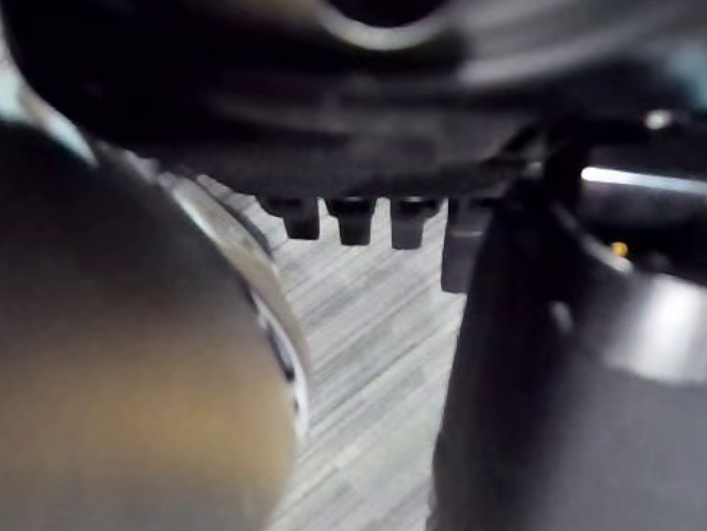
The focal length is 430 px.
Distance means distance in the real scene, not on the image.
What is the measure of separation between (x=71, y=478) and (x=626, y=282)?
0.433 feet

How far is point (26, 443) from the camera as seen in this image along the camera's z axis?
0.347 ft

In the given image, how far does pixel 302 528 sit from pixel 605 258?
0.867 metres

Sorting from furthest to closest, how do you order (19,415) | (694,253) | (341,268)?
1. (341,268)
2. (19,415)
3. (694,253)

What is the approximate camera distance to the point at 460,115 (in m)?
0.049

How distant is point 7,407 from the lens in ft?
0.345

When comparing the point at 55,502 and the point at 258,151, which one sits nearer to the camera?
the point at 258,151

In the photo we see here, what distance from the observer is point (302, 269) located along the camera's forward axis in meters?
0.644

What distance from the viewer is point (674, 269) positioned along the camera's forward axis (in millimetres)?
43

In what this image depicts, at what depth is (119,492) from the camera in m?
0.124

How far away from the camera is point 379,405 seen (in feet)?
2.421

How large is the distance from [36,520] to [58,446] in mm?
17

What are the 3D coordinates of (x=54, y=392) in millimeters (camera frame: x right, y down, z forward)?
(-77, 33, 115)

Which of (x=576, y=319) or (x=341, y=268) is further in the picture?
(x=341, y=268)

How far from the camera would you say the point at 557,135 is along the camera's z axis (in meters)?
0.051

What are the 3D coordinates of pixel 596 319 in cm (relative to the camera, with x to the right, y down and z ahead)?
(2.6, 0.6, 4.4)

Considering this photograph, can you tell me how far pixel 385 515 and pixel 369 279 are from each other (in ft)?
1.532

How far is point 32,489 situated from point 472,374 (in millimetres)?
109

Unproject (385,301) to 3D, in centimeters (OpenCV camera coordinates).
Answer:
(5.1, 5.9, 69.3)

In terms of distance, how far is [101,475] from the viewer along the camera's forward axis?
119 millimetres

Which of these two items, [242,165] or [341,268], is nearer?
[242,165]

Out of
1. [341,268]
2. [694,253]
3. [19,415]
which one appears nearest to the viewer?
[694,253]
